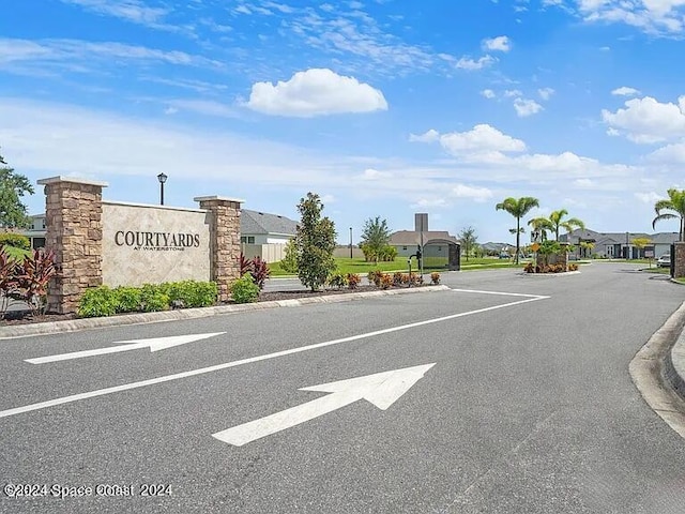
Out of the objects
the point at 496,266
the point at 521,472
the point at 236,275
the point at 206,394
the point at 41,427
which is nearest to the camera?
the point at 521,472

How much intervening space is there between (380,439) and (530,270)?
39.3 metres

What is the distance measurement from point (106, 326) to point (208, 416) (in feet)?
21.6

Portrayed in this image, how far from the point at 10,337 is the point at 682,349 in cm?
1087

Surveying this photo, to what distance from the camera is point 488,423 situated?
19.3 feet

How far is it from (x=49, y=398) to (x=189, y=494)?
308 centimetres

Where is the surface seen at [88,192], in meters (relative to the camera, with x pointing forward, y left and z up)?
(13.04, 5.38, 1.37)

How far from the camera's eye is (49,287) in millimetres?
12609

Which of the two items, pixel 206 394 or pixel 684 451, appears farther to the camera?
pixel 206 394

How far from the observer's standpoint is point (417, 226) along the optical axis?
985 inches

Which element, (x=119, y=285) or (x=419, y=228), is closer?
(x=119, y=285)

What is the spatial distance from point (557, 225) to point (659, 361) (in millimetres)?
58478

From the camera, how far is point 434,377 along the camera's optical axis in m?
7.85

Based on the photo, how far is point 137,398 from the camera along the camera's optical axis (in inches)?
256

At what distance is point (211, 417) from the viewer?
19.3 ft

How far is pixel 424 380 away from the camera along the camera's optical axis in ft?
25.1

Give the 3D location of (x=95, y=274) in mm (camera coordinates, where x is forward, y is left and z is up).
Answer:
(13117, 5251, -376)

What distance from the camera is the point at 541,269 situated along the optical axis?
1682 inches

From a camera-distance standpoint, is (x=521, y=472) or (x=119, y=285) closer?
(x=521, y=472)

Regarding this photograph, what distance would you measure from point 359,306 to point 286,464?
1178 cm

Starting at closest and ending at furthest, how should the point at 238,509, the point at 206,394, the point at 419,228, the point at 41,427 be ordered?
the point at 238,509 < the point at 41,427 < the point at 206,394 < the point at 419,228

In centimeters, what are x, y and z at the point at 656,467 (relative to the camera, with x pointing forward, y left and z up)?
(486, -248, -166)

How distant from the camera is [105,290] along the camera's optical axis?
12500mm
